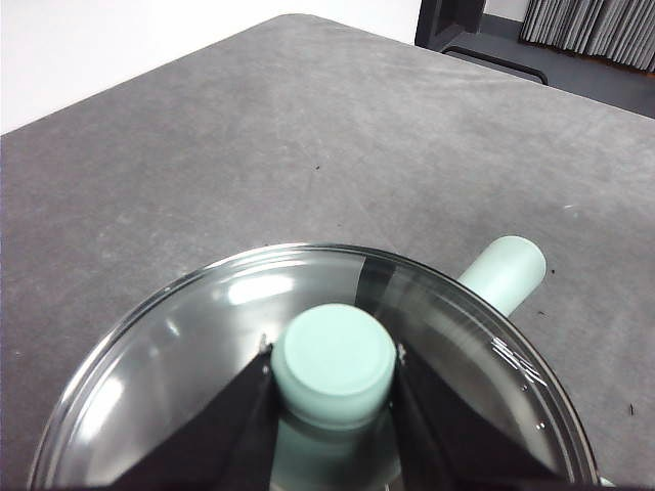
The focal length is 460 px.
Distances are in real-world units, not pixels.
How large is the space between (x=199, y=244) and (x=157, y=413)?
234 mm

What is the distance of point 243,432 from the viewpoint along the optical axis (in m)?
0.08

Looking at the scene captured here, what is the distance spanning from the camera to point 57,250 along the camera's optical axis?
1.219ft

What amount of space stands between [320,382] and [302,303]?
4.02 inches

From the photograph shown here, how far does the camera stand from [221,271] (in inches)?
7.46

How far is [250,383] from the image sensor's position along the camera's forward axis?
97 millimetres

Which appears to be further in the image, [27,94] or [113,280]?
[27,94]

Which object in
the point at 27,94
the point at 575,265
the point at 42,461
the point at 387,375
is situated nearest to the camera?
the point at 387,375

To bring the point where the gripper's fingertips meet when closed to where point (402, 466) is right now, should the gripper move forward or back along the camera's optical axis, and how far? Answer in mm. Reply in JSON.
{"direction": "back", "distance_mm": 34}

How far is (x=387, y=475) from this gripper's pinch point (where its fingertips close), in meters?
0.04

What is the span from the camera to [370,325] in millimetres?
113

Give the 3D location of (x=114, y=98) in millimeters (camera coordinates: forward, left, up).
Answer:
(549, 260, 173)

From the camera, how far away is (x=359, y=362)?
104 mm

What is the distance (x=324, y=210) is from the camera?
0.43 meters

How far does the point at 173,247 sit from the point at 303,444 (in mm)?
308

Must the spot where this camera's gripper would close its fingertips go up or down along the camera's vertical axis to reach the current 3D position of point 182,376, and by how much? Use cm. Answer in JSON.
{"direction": "down", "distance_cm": 2.3}

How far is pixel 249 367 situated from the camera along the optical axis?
4.07 inches

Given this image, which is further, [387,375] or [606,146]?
[606,146]

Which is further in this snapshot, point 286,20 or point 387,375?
point 286,20

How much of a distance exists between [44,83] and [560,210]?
55.1cm

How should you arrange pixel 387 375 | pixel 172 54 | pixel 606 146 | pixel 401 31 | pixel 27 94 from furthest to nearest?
pixel 401 31 > pixel 172 54 > pixel 606 146 > pixel 27 94 > pixel 387 375

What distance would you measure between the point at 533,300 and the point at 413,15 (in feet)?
3.61

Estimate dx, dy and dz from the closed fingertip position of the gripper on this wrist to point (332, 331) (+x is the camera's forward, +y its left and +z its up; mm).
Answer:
(-22, 1, 6)

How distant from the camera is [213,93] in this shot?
1.881ft

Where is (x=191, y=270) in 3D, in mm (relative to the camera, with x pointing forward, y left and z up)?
(367, 113, -19)

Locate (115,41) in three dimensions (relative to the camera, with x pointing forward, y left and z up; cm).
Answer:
(54.9, 25.9, 24.1)

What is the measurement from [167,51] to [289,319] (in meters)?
0.55
